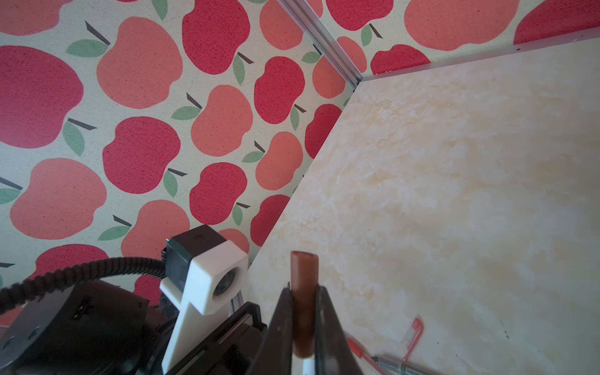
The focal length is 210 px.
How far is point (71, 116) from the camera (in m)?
0.45
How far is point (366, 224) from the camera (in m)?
0.40
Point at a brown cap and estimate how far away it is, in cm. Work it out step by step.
Pixel: (303, 285)
Edges: (303, 357), (304, 252)
Size in the image = sqrt((304 - 303)**2 + (357 - 252)**2) = 105 px
True size ~ 4.3 cm
Depth = focal length * true size / size in the image = 210 * 4.3 / 105 = 8.6 cm
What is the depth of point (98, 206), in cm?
50.4
